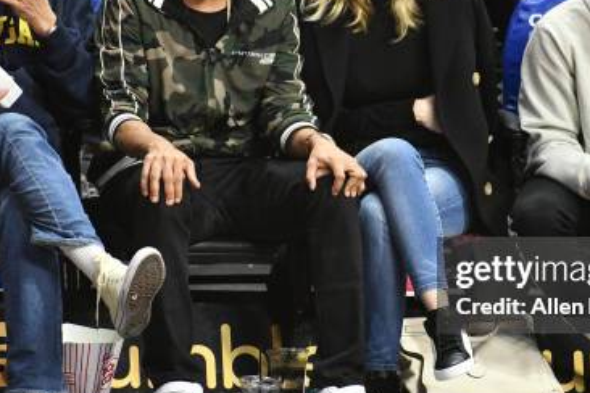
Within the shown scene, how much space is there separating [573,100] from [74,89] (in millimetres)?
1644

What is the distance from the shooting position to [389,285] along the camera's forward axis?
34.3 ft

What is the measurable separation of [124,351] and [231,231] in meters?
0.62

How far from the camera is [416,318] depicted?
11.1 m

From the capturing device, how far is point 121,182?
10571mm

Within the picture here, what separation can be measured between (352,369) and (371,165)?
0.75 meters

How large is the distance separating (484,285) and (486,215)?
0.73 feet

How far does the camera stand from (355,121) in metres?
11.3

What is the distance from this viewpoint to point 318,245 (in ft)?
33.8

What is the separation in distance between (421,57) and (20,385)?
207 cm

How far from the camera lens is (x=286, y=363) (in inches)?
432

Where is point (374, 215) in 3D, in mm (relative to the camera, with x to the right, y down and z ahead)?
(231, 54, 10545)

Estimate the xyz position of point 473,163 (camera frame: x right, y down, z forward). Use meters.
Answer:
(0.54, -0.10, 11.14)

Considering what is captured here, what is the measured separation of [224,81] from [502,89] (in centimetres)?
184

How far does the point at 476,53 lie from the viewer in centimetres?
1152

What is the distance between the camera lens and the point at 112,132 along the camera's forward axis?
415 inches

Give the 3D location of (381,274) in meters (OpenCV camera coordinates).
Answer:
(0.25, 0.22, 10.47)

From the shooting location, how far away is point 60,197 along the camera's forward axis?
10.0m
